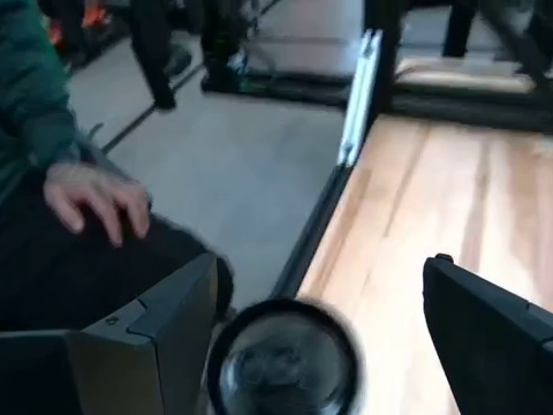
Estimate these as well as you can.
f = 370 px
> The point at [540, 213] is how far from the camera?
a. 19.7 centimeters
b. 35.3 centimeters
b
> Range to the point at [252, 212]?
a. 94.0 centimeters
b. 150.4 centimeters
b
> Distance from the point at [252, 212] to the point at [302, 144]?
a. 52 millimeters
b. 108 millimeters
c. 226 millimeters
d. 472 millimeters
d
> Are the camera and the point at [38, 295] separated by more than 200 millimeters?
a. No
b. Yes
b
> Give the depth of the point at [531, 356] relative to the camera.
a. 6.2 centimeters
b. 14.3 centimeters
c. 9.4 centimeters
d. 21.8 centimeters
a
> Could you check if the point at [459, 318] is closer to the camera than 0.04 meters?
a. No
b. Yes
a
